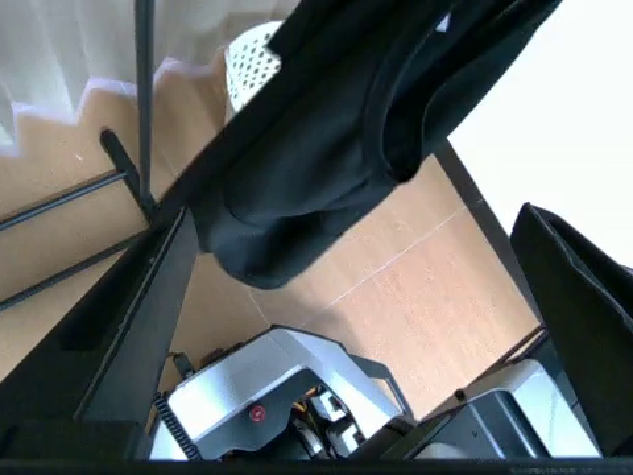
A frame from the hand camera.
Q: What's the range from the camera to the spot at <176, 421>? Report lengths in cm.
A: 78.9
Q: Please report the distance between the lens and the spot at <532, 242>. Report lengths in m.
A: 0.184
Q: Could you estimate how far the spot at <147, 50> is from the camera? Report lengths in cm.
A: 51.7
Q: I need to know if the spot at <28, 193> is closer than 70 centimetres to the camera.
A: No
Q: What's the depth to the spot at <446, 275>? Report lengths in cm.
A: 143.4
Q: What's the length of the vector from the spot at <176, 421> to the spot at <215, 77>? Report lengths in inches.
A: 38.2
